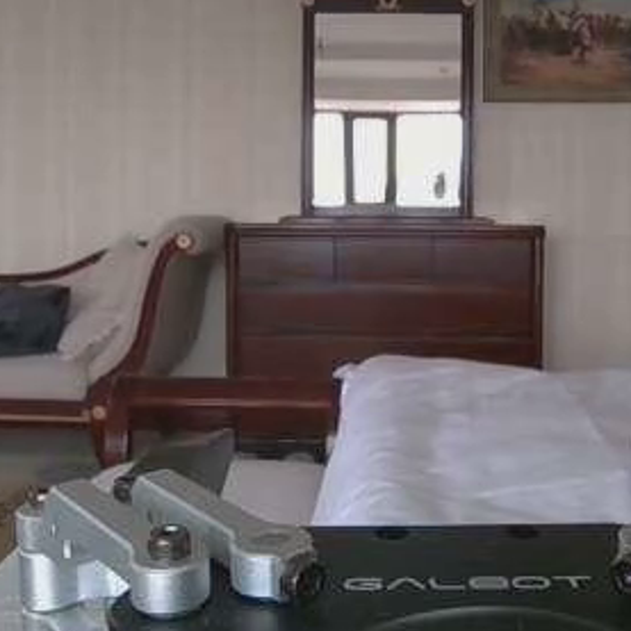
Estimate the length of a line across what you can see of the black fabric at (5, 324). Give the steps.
Real size: about 25.9 cm
Edge pixels: (5, 285), (5, 356)
Size in pixels = 356 - 285 = 71 px
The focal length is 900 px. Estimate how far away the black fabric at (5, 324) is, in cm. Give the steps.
Distance from the camera = focal length * real size / size in pixels = 900 * 25.9 / 71 = 328.3 cm
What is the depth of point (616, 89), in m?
3.704
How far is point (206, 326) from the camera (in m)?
3.558
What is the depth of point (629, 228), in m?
3.730
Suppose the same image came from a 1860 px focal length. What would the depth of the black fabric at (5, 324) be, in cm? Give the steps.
Distance from the camera = focal length * real size / size in pixels = 1860 * 25.9 / 71 = 678.5 cm
